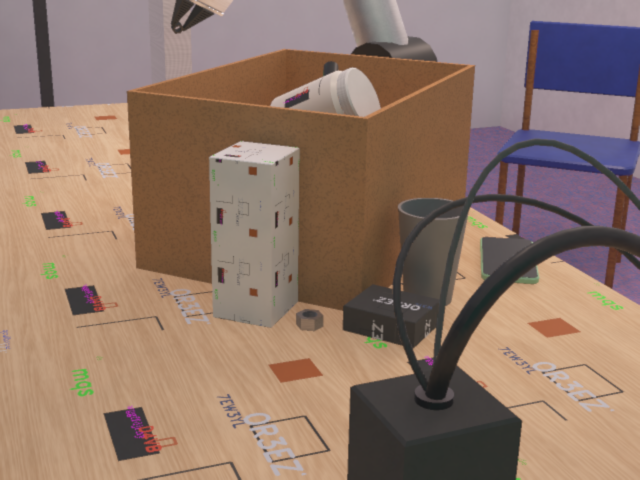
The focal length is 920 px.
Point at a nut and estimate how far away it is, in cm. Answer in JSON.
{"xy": [309, 320], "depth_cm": 96.8}
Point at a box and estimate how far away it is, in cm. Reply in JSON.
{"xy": [380, 317], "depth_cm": 94.5}
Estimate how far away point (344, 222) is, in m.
0.99
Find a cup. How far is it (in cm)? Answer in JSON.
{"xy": [429, 247], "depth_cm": 100.0}
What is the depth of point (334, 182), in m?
0.98
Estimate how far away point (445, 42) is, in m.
5.19
